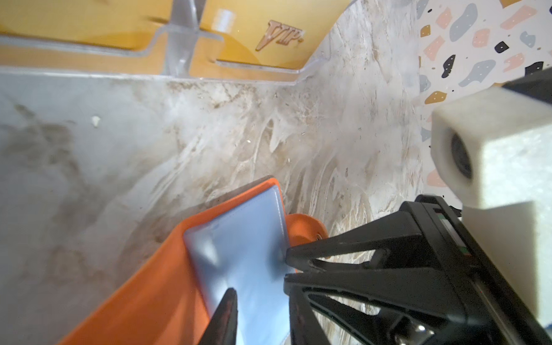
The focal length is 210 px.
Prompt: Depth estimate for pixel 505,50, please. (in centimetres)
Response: About 46.6 cm

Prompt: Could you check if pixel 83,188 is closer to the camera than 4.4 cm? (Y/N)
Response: N

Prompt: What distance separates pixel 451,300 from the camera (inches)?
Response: About 3.7 in

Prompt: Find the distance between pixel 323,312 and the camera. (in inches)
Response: About 5.0 in

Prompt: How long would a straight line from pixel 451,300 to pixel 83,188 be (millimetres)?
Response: About 158 mm

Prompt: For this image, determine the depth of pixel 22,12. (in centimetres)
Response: About 5.5 cm

